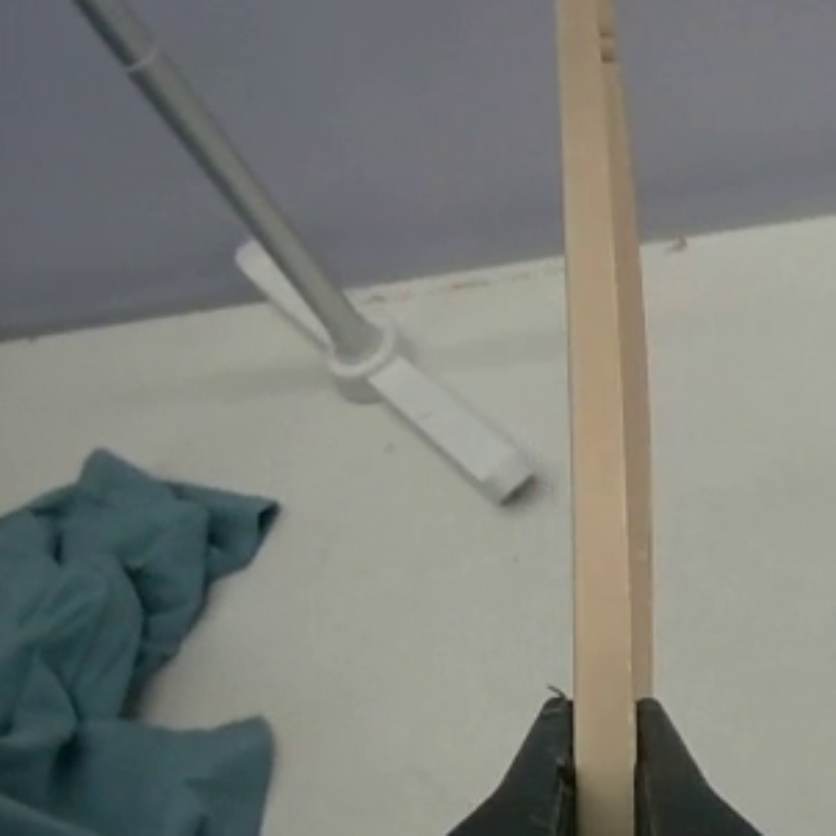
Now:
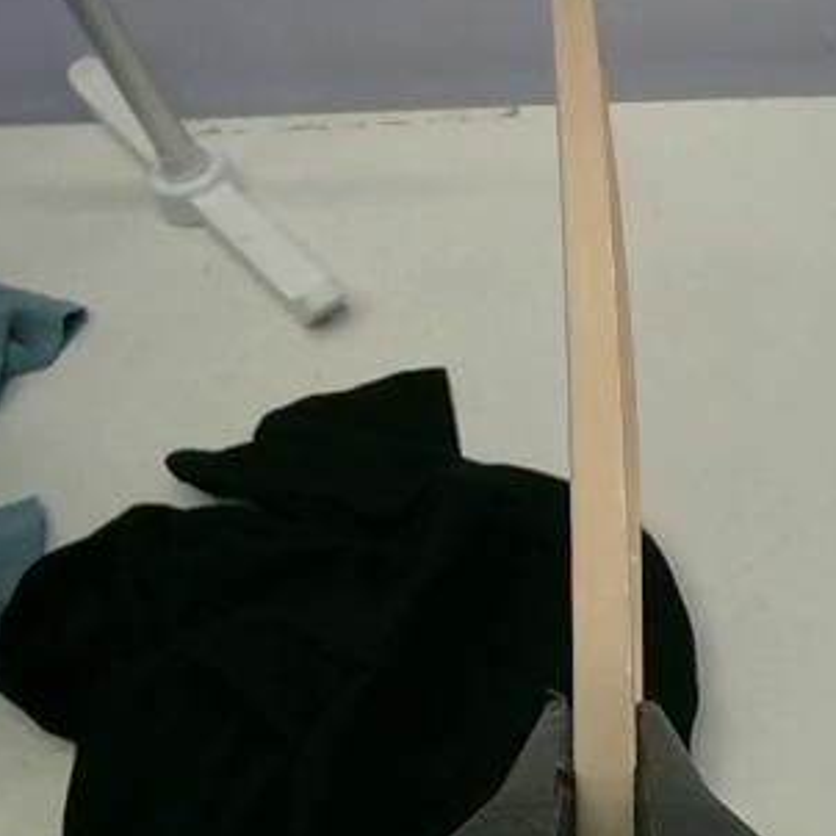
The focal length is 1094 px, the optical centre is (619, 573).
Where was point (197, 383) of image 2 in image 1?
[395, 574]
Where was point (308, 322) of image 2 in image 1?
[499, 500]
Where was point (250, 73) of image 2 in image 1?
[409, 235]
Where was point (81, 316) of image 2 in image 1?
[274, 511]
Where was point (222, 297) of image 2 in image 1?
[409, 478]
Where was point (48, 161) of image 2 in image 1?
[225, 348]
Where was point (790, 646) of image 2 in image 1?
out of view
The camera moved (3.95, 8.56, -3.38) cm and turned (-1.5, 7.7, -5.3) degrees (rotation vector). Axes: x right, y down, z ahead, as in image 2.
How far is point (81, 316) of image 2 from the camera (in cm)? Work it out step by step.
Same point in image 1: (274, 511)
Lens distortion: small
Without the rotation = (274, 511) rotated by (1.5, -7.7, 5.3) degrees = (112, 438)
Disparity in y = 438 - 316 = 122 px
Pixels from centre = 438 - 573 = -135 px
Depth = (focal length × move down - pixels from centre × move ahead) / disparity = (1094 × 8.56 - (-135) × (-3.38)) / 122 = (9364.64 - 456.3) / 122 = 8908.34 / 122 = 73.0 cm
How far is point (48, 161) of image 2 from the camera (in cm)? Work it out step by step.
Same point in image 1: (225, 348)
Lens distortion: too large to triangulate
Estimated depth ≈ 81.4 cm
